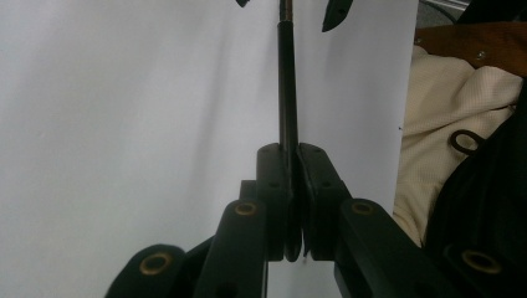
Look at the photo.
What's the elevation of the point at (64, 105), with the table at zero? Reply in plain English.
It's 0.000 m up.
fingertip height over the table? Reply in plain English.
The drop is 0.056 m.
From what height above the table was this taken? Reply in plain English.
The camera is at 0.166 m.
